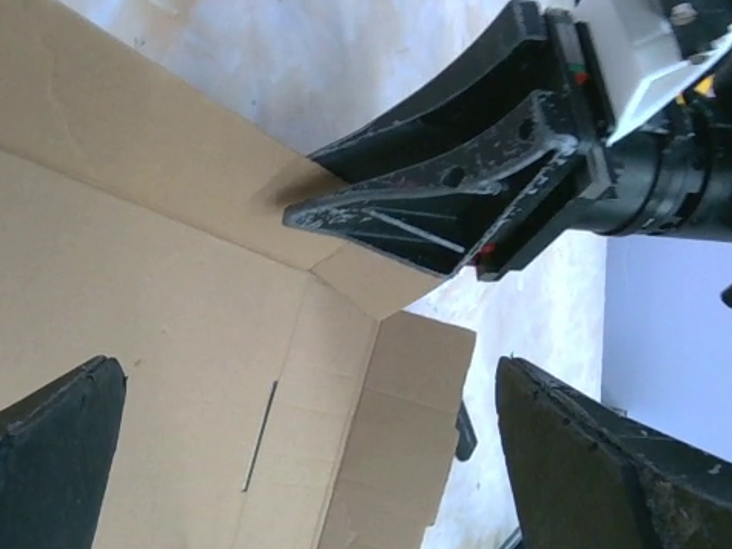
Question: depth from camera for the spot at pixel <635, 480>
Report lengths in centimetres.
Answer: 8.7

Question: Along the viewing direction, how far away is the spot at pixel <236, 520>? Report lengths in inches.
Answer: 13.4

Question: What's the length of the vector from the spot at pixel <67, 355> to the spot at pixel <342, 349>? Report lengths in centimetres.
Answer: 17.3

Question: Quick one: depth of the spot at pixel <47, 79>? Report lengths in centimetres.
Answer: 21.5

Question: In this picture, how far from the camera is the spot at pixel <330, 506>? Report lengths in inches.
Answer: 15.6

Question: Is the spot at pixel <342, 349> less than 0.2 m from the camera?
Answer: no

